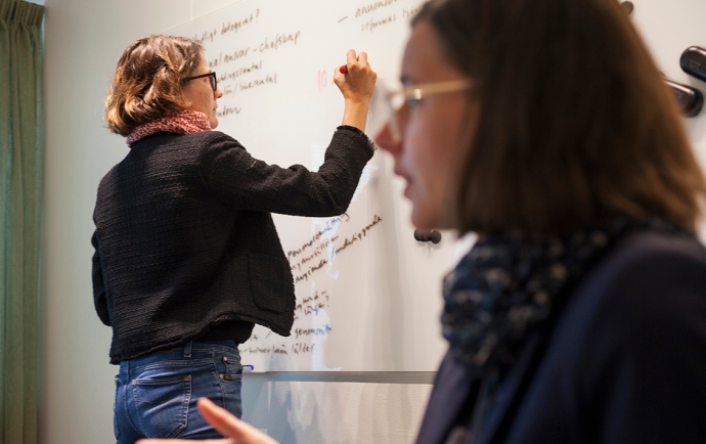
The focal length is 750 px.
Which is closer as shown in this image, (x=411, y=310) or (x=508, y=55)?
(x=508, y=55)

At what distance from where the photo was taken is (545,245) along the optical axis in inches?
22.8

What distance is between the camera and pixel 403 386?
1.72m

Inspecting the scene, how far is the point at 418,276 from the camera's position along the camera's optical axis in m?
1.72

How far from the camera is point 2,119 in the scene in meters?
3.00

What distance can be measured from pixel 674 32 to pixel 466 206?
0.94 meters

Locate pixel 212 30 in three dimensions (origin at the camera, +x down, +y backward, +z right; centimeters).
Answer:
(-61, -237, -45)

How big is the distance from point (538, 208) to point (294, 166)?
99 cm

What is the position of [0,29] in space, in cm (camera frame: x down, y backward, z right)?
(-78, -304, -143)

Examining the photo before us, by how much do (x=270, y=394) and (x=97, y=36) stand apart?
1669mm

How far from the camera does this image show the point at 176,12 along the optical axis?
2.57 meters

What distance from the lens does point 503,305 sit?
575 mm

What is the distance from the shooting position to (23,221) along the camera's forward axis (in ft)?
9.86

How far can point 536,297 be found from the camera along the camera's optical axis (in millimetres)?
562

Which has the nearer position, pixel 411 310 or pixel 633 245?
pixel 633 245

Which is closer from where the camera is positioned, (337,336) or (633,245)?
(633,245)

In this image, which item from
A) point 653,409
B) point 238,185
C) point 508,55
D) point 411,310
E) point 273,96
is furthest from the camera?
point 273,96

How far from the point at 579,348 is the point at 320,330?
1435mm

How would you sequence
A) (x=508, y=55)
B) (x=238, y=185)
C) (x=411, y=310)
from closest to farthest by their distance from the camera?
1. (x=508, y=55)
2. (x=238, y=185)
3. (x=411, y=310)

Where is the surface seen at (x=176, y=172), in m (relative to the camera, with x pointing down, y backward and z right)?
(-0.10, -1.49, -0.35)

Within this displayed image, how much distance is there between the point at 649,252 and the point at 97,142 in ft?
8.66

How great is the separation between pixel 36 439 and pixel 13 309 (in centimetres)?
54

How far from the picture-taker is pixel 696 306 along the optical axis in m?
0.49
